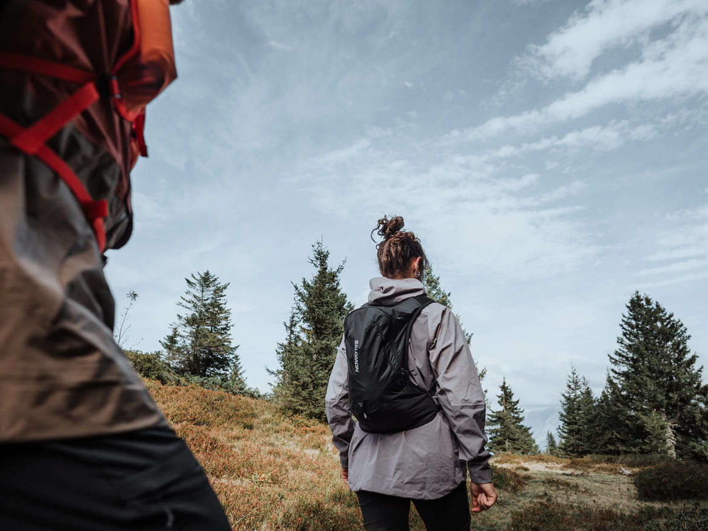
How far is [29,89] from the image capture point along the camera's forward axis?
0.82 metres

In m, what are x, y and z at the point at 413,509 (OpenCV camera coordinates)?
(1.05, 4.33, 7.48)

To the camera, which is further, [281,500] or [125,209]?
[281,500]

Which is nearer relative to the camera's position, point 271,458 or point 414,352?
point 414,352

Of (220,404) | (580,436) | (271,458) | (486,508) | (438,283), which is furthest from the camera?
(580,436)

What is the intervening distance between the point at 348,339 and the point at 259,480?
15.9 ft

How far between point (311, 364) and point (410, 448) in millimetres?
14149

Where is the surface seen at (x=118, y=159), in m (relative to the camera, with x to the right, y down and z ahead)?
(-0.54, -0.24, 1.02)

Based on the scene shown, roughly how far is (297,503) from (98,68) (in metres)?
6.00

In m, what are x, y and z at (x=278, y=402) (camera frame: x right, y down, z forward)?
(-2.76, 5.08, 15.84)

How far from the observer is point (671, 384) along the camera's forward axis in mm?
25345

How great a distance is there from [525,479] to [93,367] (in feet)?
43.1

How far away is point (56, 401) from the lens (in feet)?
2.38

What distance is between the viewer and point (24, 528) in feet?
2.33

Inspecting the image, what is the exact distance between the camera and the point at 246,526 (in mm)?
4721

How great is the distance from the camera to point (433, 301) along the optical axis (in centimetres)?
300

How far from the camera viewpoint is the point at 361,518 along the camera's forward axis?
6154 millimetres

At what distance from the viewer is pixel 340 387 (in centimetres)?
304

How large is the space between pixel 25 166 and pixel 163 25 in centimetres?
48

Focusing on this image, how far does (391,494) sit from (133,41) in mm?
2397

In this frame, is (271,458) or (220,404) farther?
(220,404)

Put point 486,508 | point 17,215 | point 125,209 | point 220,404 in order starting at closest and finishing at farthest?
point 17,215 → point 125,209 → point 486,508 → point 220,404

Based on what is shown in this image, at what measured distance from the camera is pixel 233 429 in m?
9.95
